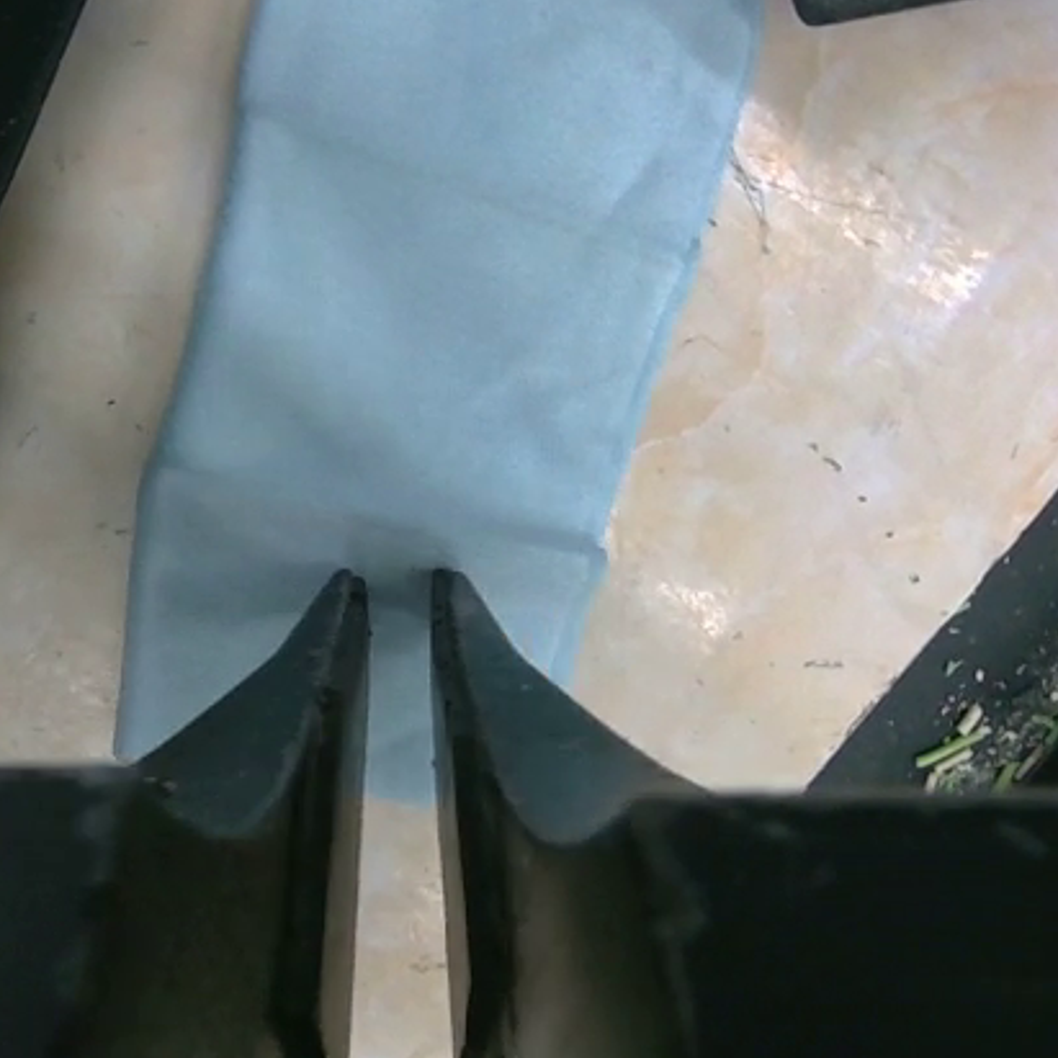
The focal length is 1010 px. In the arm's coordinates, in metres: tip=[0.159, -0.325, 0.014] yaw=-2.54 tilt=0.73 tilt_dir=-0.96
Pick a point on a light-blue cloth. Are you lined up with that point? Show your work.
Light-blue cloth: at (495, 75)
Going straight down, the gripper lands at: (403, 593)
Gap right in the image ≈ 0.013 m
Gap up in the image ≈ 0.075 m
Image right, in the arm's axes = (cos(yaw), sin(yaw)) = (cos(-2.54), sin(-2.54)) = (-0.824, -0.566)
Image up, in the arm's axes = (-sin(yaw), cos(yaw)) = (0.566, -0.824)
Move = gap right × image right + gap up × image up = 0.013 × (-0.824, -0.566) + 0.075 × (0.566, -0.824) = (0.032, -0.069) m
Target = tip + move = (0.159, -0.325) + (0.032, -0.069) = (0.191, -0.394) m
Distance to move = √(0.032² + (-0.069)²) = 0.076 m
Lined up (within 0.02 m)? 0.076 ≥ 0.02, so no
